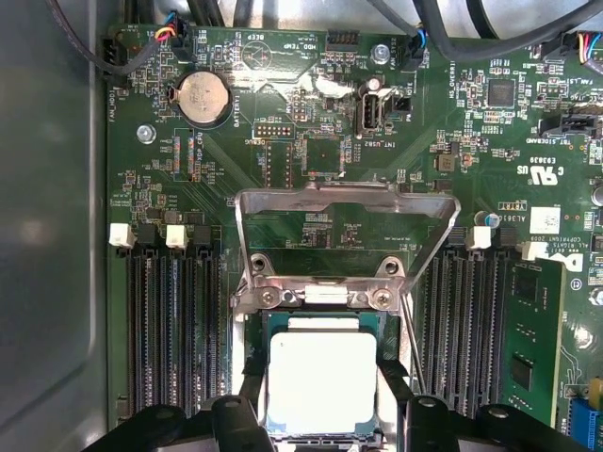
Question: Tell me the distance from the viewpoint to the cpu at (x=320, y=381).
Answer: 142mm

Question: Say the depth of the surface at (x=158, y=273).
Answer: 152mm

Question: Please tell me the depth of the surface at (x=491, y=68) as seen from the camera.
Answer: 156mm

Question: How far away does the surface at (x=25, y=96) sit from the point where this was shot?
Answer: 108mm

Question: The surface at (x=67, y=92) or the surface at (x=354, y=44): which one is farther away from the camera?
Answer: the surface at (x=354, y=44)

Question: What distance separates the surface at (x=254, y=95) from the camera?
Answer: 153mm

